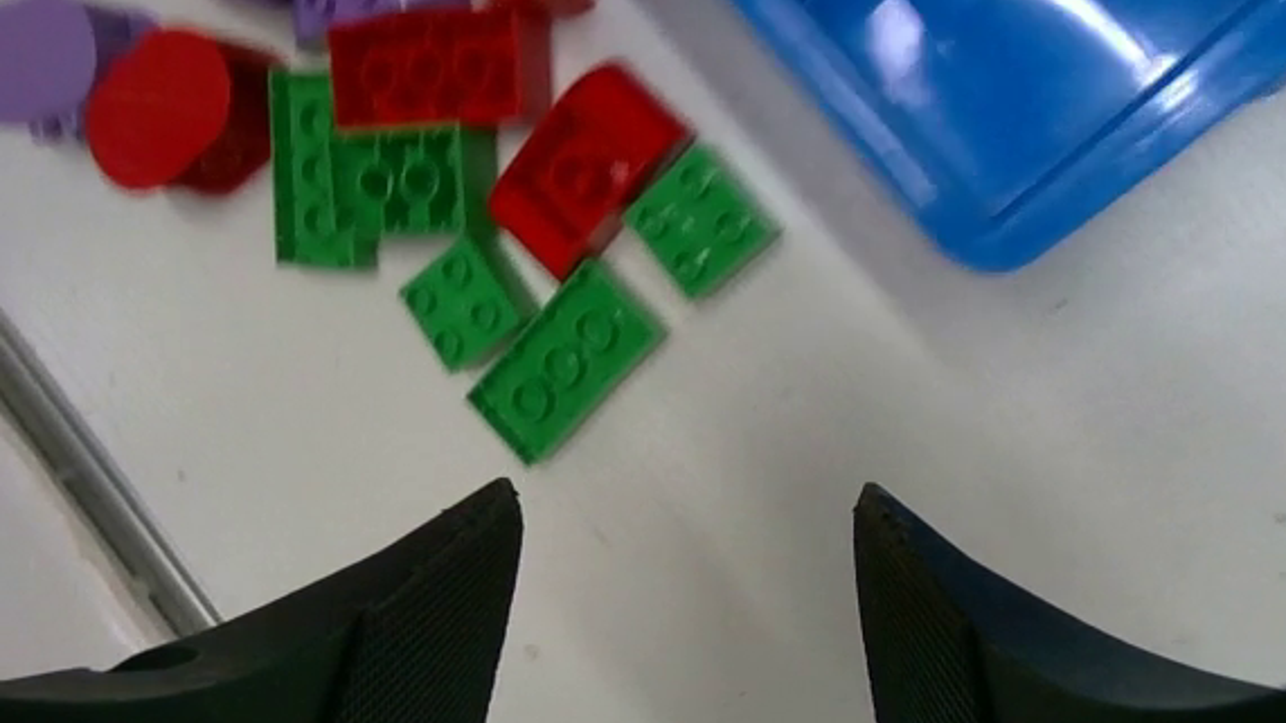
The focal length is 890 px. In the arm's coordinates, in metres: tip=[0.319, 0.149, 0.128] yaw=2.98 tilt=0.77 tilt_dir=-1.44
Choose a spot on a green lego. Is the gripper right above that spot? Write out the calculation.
Green lego: at (593, 334)
Spot straight below the gripper: (810, 400)
Offset right in the image ≈ -0.068 m
Offset up in the image ≈ 0.018 m
Image right, in the arm's axes = (cos(yaw), sin(yaw)) = (cos(2.98), sin(2.98)) = (-0.987, 0.161)
Image up, in the arm's axes = (-sin(yaw), cos(yaw)) = (-0.161, -0.987)
Move = offset right × image right + offset up × image up = -0.068 × (-0.987, 0.161) + 0.018 × (-0.161, -0.987) = (0.064, -0.029) m
Target = tip + move = (0.319, 0.149) + (0.064, -0.029) = (0.383, 0.120) m
Distance to move = √(0.064² + (-0.029)²) = 0.070 m
Lined up (within 0.02 m)? 0.070 ≥ 0.02, so no
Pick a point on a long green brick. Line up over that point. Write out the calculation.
Long green brick: at (318, 233)
Spot straight below the gripper: (810, 400)
Offset right in the image ≈ -0.165 m
Offset up in the image ≈ 0.051 m
Image right, in the arm's axes = (cos(yaw), sin(yaw)) = (cos(2.98), sin(2.98)) = (-0.987, 0.161)
Image up, in the arm's axes = (-sin(yaw), cos(yaw)) = (-0.161, -0.987)
Move = offset right × image right + offset up × image up = -0.165 × (-0.987, 0.161) + 0.051 × (-0.161, -0.987) = (0.155, -0.077) m
Target = tip + move = (0.319, 0.149) + (0.155, -0.077) = (0.474, 0.072) m
Distance to move = √(0.155² + (-0.077)²) = 0.173 m
Lined up before the move (within 0.02 m)? 0.173 ≥ 0.02, so no
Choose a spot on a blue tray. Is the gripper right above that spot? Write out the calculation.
Blue tray: at (1023, 25)
Spot straight below the gripper: (810, 400)
Offset right in the image ≈ 0.055 m
Offset up in the image ≈ 0.102 m
Image right, in the arm's axes = (cos(yaw), sin(yaw)) = (cos(2.98), sin(2.98)) = (-0.987, 0.161)
Image up, in the arm's axes = (-sin(yaw), cos(yaw)) = (-0.161, -0.987)
Move = offset right × image right + offset up × image up = 0.055 × (-0.987, 0.161) + 0.102 × (-0.161, -0.987) = (-0.071, -0.092) m
Target = tip + move = (0.319, 0.149) + (-0.071, -0.092) = (0.248, 0.057) m
Distance to move = √((-0.071)² + (-0.092)²) = 0.116 m
Lined up (within 0.02 m)? 0.116 ≥ 0.02, so no
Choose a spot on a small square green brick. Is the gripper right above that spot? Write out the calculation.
Small square green brick: at (467, 300)
Spot straight below the gripper: (810, 400)
Offset right in the image ≈ -0.104 m
Offset up in the image ≈ 0.030 m
Image right, in the arm's axes = (cos(yaw), sin(yaw)) = (cos(2.98), sin(2.98)) = (-0.987, 0.161)
Image up, in the arm's axes = (-sin(yaw), cos(yaw)) = (-0.161, -0.987)
Move = offset right × image right + offset up × image up = -0.104 × (-0.987, 0.161) + 0.030 × (-0.161, -0.987) = (0.098, -0.046) m
Target = tip + move = (0.319, 0.149) + (0.098, -0.046) = (0.417, 0.103) m
Distance to move = √(0.098² + (-0.046)²) = 0.108 m
Lined up (within 0.02 m)? 0.108 ≥ 0.02, so no
